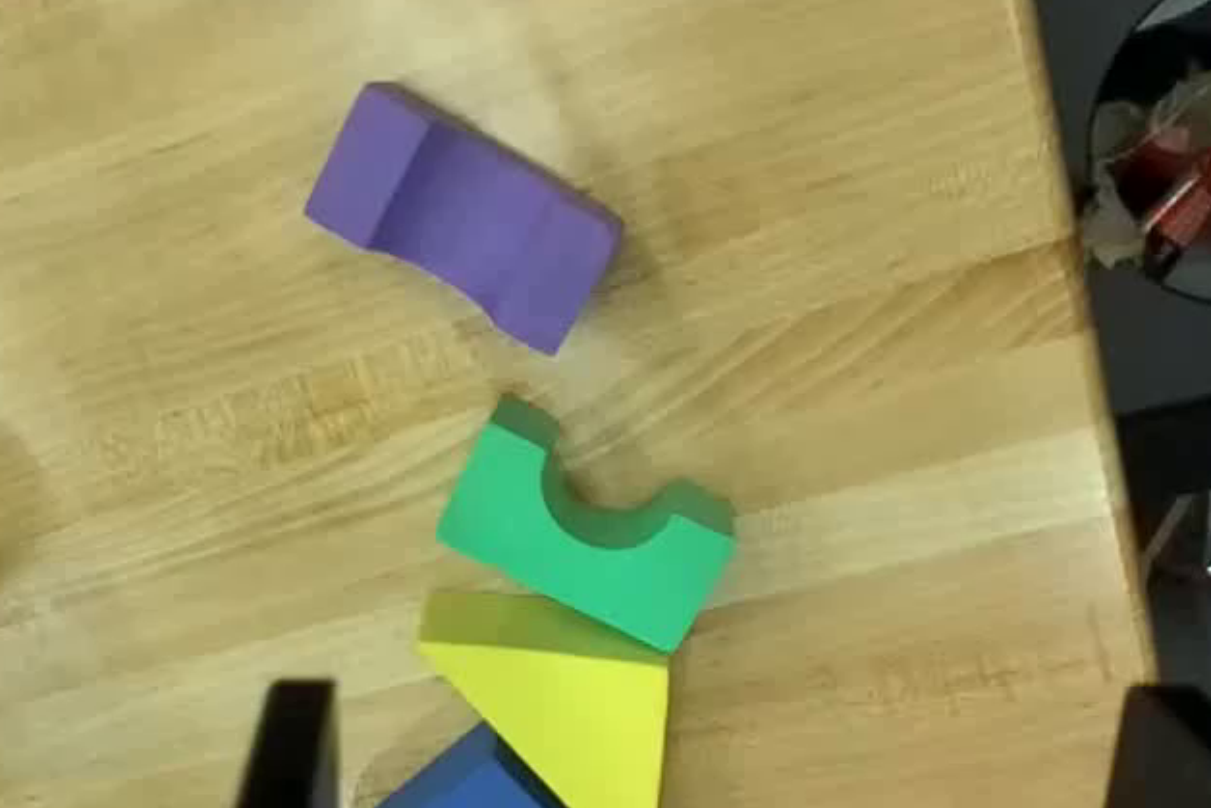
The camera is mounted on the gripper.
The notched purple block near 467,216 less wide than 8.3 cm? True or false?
true

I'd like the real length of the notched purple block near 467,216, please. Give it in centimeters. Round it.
8

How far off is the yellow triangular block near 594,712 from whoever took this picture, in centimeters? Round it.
40

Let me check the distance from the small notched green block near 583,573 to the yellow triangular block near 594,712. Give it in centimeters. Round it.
4

